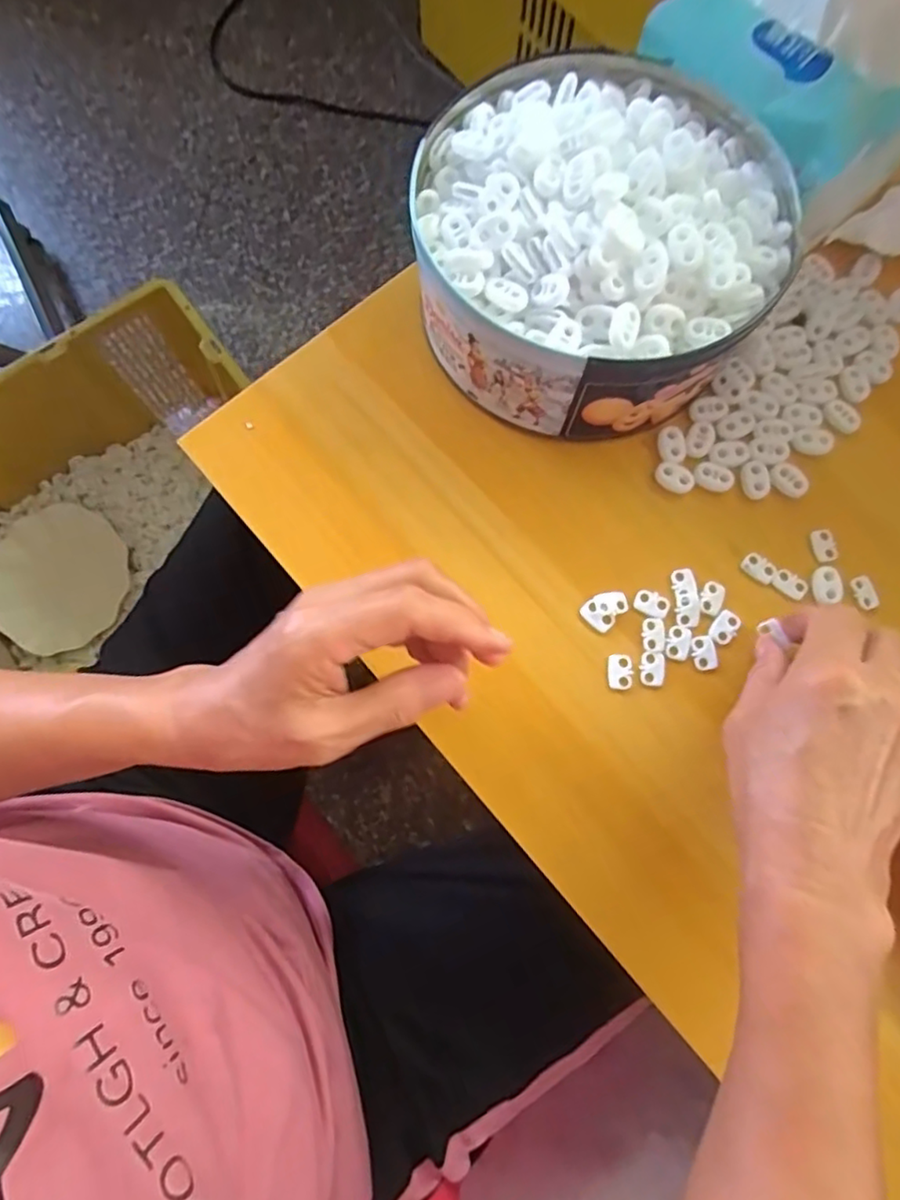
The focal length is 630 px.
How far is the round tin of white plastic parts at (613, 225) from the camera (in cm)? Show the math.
Edge pixels: (413, 245), (801, 245)
Real size ~ 21.2 cm
Size in pixels = 801 - 413 = 388 px
Distance from the camera = focal length * real size / size in pixels = 630 * 21.2 / 388 = 34.4 cm
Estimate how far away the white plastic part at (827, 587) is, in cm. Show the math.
Edge pixels: (827, 565), (827, 604)
Real size ~ 2.2 cm
Size in pixels = 604 - 565 = 39 px
Distance from the camera = focal length * real size / size in pixels = 630 * 2.2 / 39 = 35.5 cm
